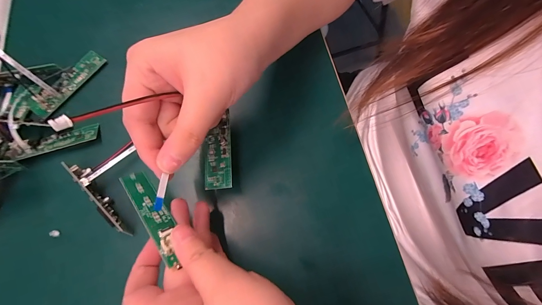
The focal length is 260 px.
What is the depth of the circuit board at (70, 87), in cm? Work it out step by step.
Edge pixels: (31, 111), (95, 52)
Real size: about 8.8 cm
Size in the image = sqrt((95 - 31)^2 + (111 - 52)^2) = 87 px
Depth = focal length * real size / size in the image = 260 * 8.8 / 87 = 26.3 cm
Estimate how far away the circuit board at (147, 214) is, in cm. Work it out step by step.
Edge pixels: (129, 174), (180, 267)
Real size: about 7.2 cm
Size in the image = sqrt((180 - 129)^2 + (267 - 174)^2) = 106 px
Depth = focal length * real size / size in the image = 260 * 7.2 / 106 = 17.7 cm
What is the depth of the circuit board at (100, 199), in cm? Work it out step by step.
Edge pixels: (73, 165), (129, 235)
Real size: about 7.5 cm
Size in the image = sqrt((129 - 73)^2 + (235 - 165)^2) = 90 px
Depth = focal length * real size / size in the image = 260 * 7.5 / 90 = 21.7 cm
